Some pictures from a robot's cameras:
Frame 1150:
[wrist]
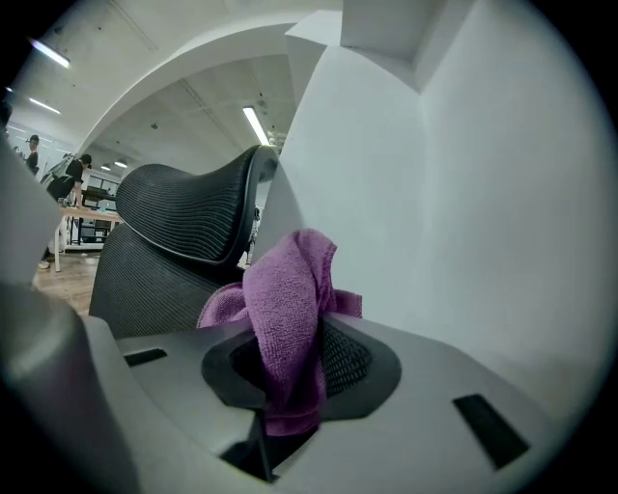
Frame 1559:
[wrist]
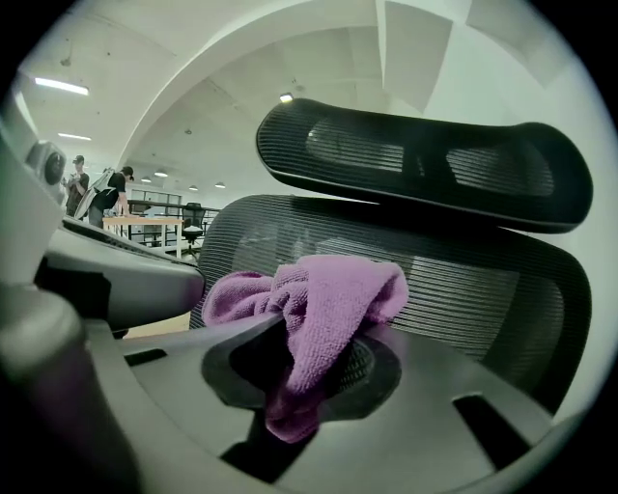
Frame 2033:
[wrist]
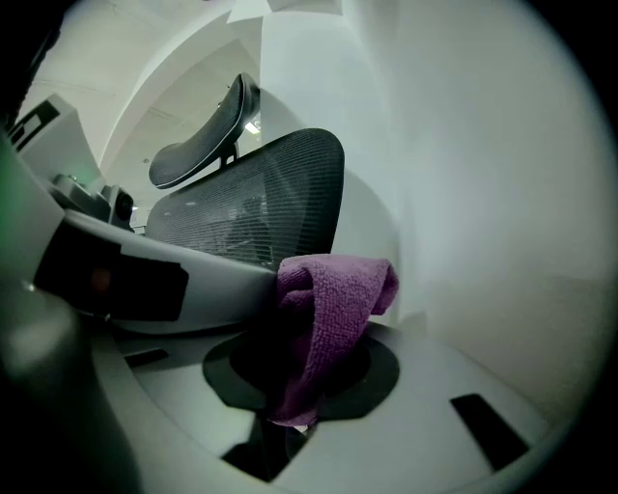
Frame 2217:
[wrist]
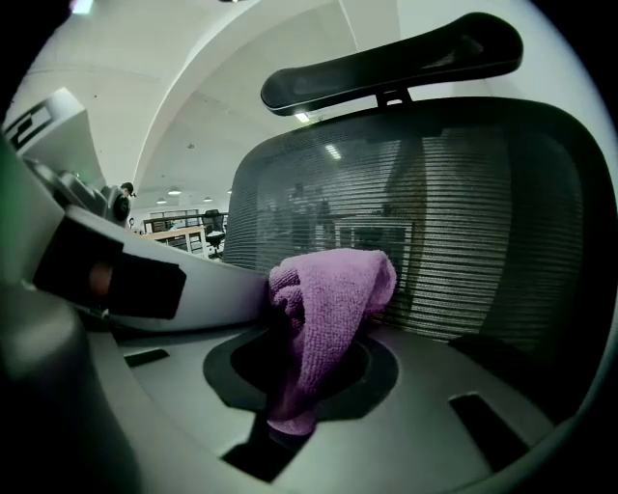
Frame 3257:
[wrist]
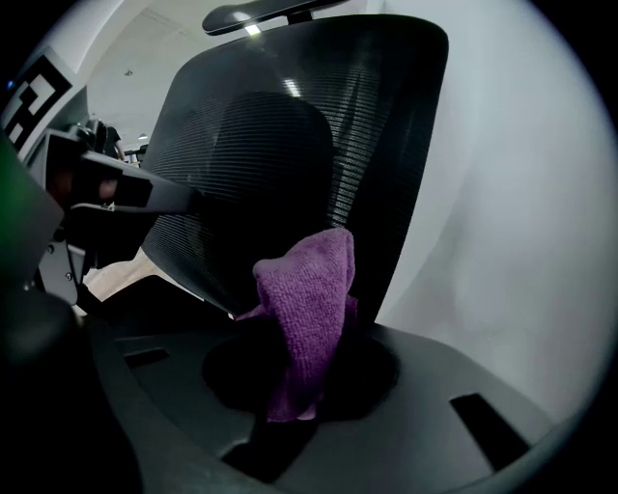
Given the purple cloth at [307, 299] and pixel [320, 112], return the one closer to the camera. purple cloth at [307, 299]
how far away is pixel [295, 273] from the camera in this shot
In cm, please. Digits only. 7.7
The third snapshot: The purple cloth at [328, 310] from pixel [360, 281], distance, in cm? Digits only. 2.3
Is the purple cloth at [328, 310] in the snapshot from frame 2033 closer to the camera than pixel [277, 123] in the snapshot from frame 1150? Yes.
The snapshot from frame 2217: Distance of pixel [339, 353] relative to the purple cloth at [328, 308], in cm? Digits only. 2.5
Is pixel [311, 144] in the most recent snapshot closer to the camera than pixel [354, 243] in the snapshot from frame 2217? Yes.
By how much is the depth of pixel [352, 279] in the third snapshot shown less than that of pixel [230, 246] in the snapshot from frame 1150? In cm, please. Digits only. 4.3
